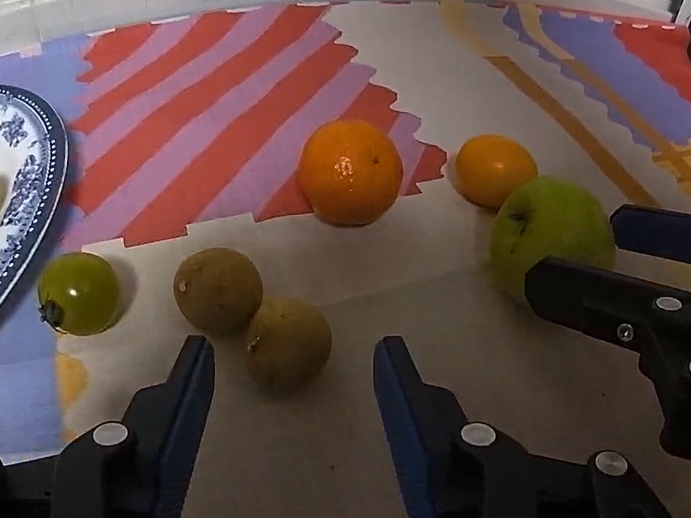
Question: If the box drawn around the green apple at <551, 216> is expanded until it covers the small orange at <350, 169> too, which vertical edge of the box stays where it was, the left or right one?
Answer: right

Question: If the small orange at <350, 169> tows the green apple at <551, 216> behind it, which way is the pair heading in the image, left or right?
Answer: left

